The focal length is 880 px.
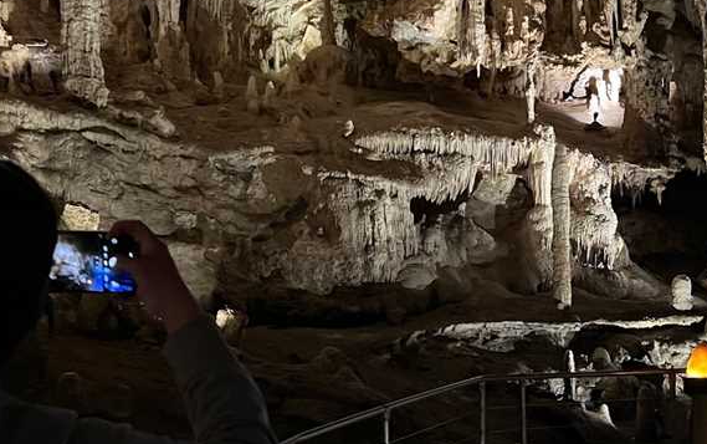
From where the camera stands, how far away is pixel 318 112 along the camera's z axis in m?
16.6

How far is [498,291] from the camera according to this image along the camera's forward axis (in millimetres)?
16359

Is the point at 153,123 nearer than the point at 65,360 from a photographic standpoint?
No

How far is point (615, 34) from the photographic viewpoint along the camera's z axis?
18.5m

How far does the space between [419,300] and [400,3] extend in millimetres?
6792

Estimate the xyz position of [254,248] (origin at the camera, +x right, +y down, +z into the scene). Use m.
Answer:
(-1.66, 0.44, 14.67)

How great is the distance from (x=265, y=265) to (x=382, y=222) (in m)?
2.13

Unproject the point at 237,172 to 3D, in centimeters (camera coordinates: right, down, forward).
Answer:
(-193, -83, 1466)

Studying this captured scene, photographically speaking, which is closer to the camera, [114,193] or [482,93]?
[114,193]

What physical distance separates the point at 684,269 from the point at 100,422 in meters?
25.1

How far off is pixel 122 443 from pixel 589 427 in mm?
11083

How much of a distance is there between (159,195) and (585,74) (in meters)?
11.5

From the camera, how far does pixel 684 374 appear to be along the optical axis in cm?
471

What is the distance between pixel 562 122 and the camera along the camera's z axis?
66.0 feet

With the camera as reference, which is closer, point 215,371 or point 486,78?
point 215,371

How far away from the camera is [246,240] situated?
1470 centimetres

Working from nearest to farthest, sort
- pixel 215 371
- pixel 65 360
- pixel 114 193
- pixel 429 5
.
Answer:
pixel 215 371 → pixel 65 360 → pixel 114 193 → pixel 429 5

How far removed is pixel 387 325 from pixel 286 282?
5.88ft

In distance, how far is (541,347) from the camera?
1516 centimetres

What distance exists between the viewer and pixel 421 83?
2084 centimetres

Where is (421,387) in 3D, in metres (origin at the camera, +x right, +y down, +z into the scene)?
(0.91, 2.20, 11.76)

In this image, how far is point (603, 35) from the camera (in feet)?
59.8

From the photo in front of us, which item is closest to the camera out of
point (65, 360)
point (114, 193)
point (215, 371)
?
point (215, 371)
